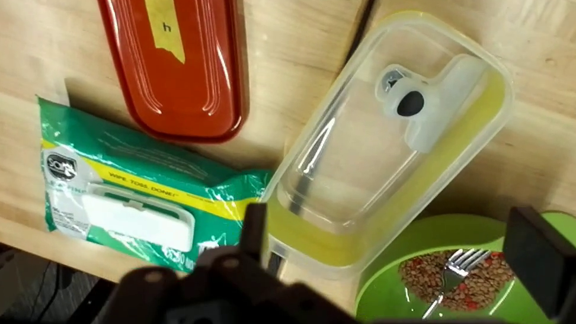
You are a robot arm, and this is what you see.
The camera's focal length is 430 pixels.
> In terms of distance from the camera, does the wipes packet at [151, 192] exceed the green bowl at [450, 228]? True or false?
true
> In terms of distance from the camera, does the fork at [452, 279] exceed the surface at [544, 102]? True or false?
true
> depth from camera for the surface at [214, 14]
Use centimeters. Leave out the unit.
35.9
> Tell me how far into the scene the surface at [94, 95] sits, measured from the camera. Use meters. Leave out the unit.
0.446
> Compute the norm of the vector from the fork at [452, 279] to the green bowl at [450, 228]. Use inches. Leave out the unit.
4.3
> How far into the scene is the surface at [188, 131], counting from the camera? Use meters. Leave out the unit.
0.426
